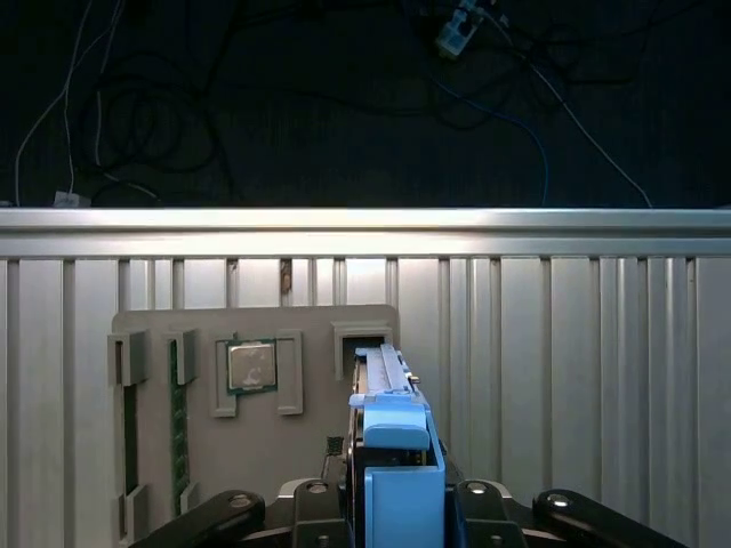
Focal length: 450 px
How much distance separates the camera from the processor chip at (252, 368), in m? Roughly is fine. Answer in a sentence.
Seen from the camera, the processor chip at (252, 368) lies at a depth of 0.32 m.
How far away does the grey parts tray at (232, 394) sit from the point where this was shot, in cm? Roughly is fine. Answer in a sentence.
From where the picture was taken, the grey parts tray at (232, 394) is about 32 cm away.
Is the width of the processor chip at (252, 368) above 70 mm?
no
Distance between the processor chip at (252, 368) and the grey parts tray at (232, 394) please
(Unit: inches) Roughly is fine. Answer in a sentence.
The actual distance between the processor chip at (252, 368) and the grey parts tray at (232, 394) is close to 1 in.
